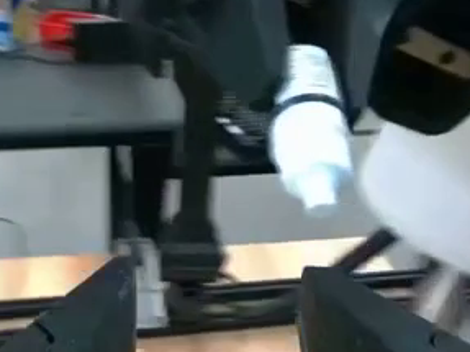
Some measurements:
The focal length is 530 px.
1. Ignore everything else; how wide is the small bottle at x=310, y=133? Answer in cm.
1.6 cm
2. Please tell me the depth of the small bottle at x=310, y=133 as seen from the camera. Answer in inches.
4.5 in
